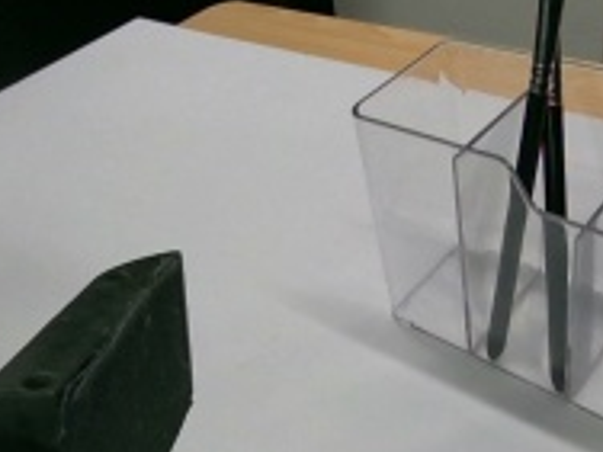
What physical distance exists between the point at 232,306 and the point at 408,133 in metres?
0.138

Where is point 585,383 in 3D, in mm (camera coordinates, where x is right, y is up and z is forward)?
(97, -54, 228)

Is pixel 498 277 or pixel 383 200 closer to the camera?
pixel 498 277

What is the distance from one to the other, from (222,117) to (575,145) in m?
0.269

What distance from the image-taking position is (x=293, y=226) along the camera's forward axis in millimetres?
359

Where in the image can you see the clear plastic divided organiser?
(582,242)

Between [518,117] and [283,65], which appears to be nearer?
[518,117]

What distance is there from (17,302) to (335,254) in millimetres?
159

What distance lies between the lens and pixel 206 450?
26.3 centimetres

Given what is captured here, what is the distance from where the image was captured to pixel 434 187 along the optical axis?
22.5cm

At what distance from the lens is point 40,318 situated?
0.342 m

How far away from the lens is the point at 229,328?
12.22 inches

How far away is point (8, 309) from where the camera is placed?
1.161 feet

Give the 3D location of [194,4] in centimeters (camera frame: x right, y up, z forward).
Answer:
(-23.6, 49.7, 161.4)

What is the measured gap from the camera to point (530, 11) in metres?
1.496

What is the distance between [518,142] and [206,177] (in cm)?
21.8

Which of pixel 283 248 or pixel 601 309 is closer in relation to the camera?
pixel 601 309

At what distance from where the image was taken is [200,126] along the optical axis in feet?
1.504
